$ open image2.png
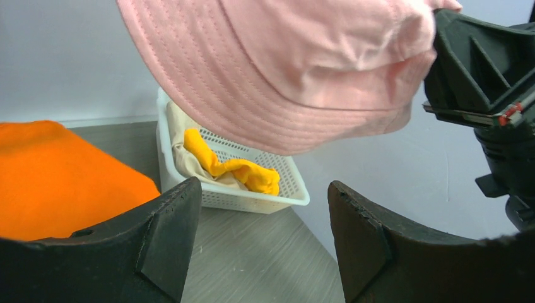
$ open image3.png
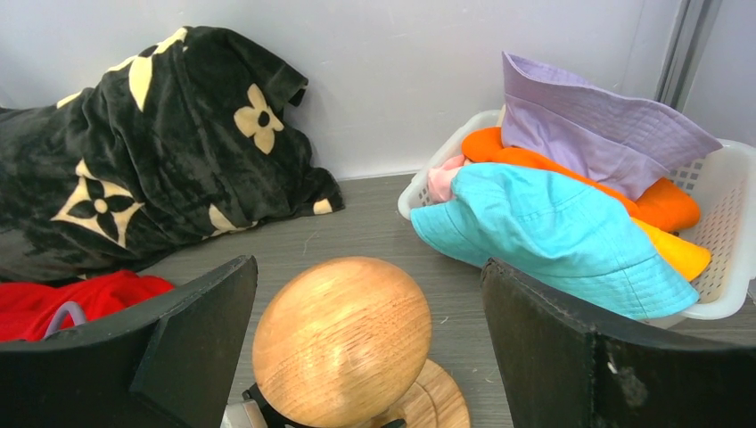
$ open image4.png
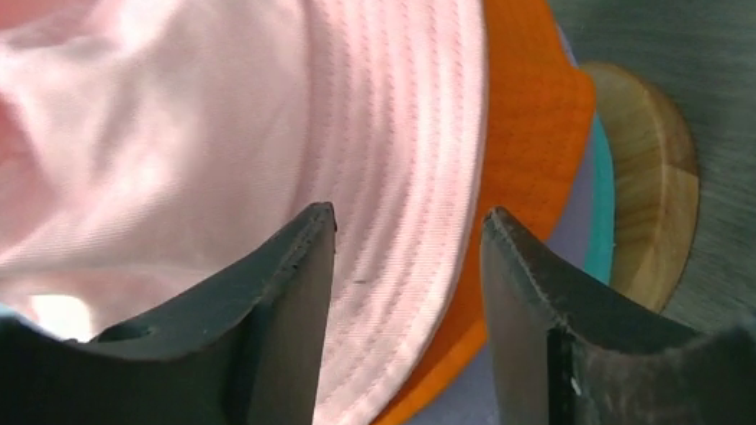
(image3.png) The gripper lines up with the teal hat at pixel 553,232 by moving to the right.
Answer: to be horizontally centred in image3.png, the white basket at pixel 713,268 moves left.
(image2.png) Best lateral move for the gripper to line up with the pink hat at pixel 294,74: right.
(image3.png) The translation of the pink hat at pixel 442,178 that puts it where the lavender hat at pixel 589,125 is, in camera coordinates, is 5.5 inches to the right, 1.9 inches up and 3.4 inches back.
